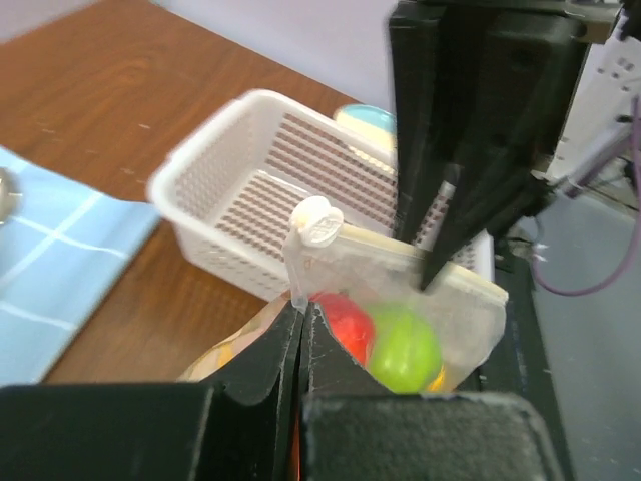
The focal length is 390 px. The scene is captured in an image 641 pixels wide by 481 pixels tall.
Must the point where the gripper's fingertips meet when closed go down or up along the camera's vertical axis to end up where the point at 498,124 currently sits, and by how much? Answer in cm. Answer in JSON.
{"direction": "up", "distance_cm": 7.1}

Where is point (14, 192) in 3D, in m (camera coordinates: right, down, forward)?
(-0.308, -0.050, 0.380)

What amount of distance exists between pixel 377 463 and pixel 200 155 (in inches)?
15.96

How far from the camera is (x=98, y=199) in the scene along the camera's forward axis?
0.43 meters

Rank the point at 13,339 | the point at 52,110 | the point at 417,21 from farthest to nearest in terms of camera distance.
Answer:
the point at 52,110, the point at 13,339, the point at 417,21

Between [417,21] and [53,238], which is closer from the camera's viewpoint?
[417,21]

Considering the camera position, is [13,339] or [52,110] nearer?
[13,339]

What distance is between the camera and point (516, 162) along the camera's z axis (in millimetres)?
168

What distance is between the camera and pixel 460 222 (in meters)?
0.17

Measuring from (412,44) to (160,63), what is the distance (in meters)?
0.61

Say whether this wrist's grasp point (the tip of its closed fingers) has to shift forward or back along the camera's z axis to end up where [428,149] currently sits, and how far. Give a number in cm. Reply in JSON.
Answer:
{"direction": "forward", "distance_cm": 3.1}

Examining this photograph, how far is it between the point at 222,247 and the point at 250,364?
254 millimetres

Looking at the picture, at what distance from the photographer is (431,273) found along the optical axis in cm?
18.6

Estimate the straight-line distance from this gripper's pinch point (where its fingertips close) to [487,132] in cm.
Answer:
10.0

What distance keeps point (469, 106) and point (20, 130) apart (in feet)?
1.66

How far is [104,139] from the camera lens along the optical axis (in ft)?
1.60

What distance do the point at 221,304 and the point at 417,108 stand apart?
30.8 centimetres

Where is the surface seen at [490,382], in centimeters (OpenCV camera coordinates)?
(20.1, 17.1, 47.8)

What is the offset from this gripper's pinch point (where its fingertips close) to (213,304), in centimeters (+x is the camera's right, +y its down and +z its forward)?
(-11.0, 3.8, 25.7)

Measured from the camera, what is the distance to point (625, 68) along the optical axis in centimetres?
43.0

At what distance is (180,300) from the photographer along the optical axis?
395mm

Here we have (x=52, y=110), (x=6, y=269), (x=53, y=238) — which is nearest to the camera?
(x=6, y=269)

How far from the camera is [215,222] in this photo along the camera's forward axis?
46.3cm

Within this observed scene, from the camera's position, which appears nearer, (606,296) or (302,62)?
(606,296)

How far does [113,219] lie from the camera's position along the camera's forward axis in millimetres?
414

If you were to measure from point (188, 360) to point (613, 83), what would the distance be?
0.55 meters

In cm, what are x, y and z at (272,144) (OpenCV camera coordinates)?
(-7.3, -13.3, 52.6)
